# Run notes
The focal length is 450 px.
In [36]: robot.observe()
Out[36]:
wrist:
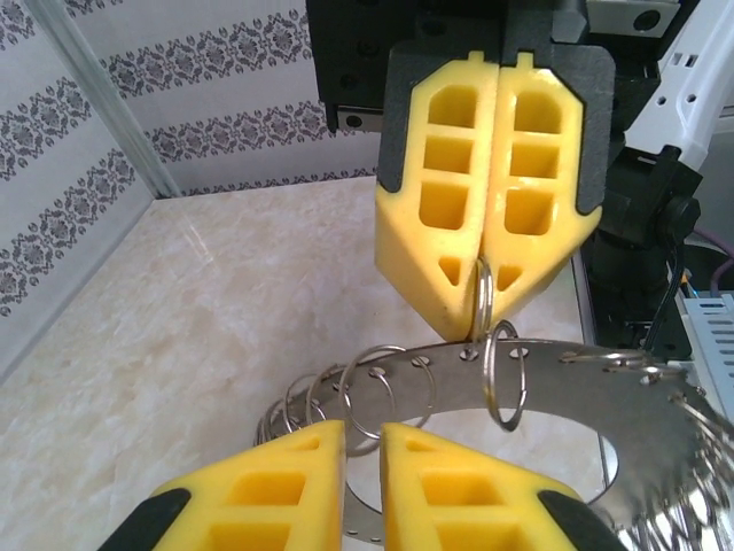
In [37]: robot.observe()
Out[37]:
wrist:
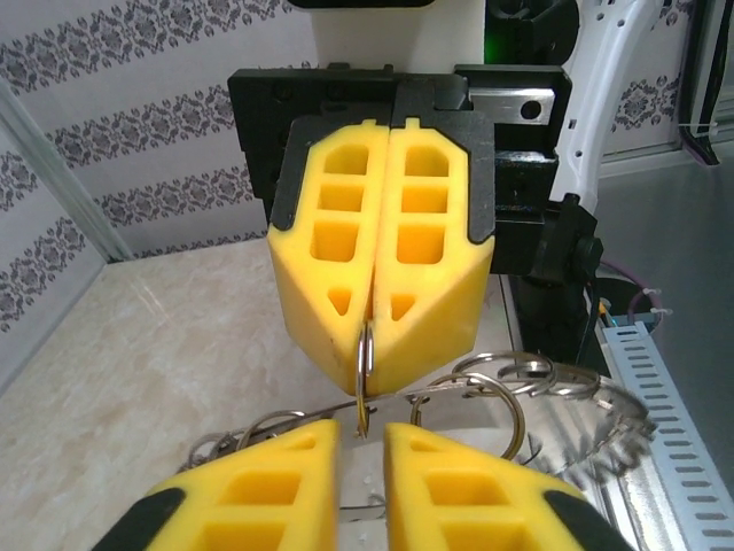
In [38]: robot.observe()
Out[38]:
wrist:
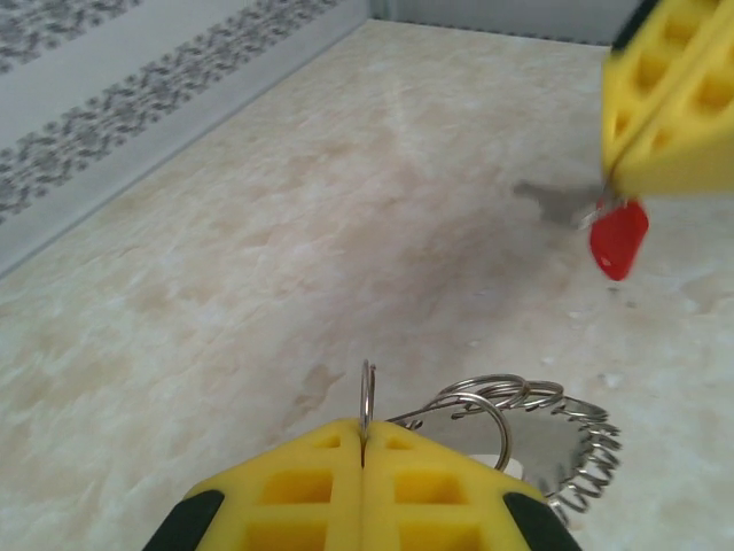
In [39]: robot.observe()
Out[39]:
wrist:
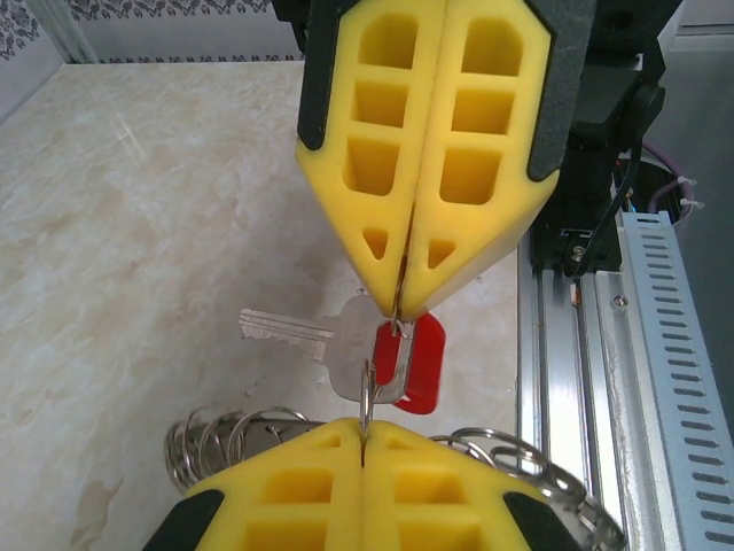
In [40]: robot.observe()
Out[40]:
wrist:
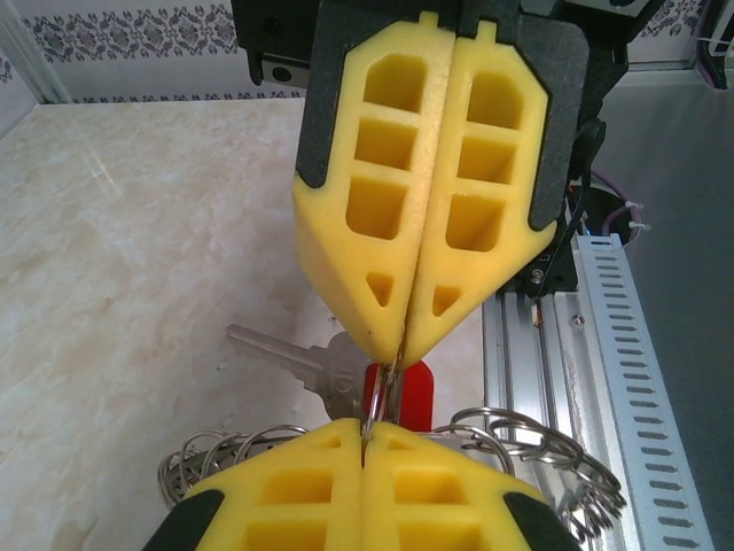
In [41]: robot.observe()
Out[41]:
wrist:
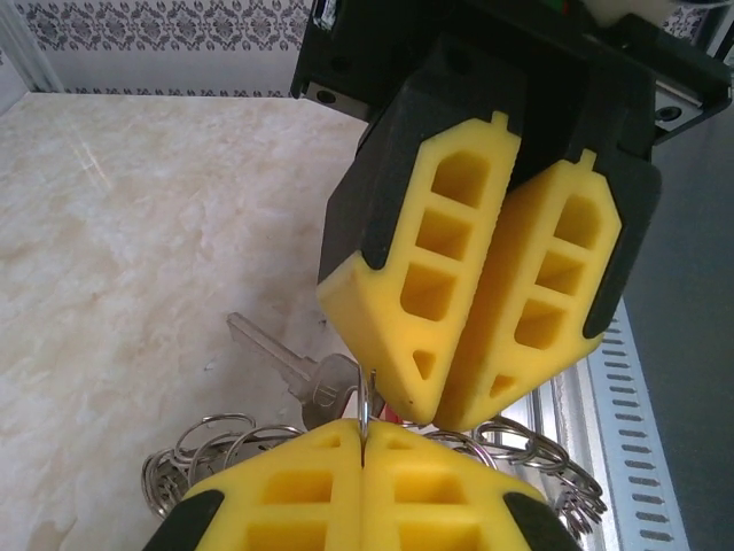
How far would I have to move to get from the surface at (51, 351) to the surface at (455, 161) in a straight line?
433mm or so.
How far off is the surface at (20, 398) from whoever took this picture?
The surface at (20, 398) sits about 368mm away.
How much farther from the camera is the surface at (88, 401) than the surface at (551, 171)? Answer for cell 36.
Close to 424mm.
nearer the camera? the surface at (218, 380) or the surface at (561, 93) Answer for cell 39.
The closer one is the surface at (561, 93).
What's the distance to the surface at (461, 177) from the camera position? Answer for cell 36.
Its depth is about 101mm.
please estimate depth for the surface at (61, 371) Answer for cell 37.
Its depth is about 649mm.
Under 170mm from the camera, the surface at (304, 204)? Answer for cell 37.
Yes
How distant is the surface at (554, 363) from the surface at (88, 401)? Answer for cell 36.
Roughly 574mm in a straight line.
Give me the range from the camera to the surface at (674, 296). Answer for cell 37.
Maybe 464mm.
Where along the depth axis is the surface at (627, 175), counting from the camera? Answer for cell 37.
Maybe 640mm.
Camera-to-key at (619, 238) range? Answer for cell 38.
The key at (619, 238) sits about 154mm away.
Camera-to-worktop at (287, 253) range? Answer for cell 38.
465mm, roughly.
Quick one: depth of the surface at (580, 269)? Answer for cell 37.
The camera is 386mm from the surface at (580, 269).
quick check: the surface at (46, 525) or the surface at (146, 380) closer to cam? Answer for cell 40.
Pretty sure it's the surface at (46, 525).
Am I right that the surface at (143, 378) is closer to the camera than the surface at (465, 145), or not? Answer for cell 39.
No
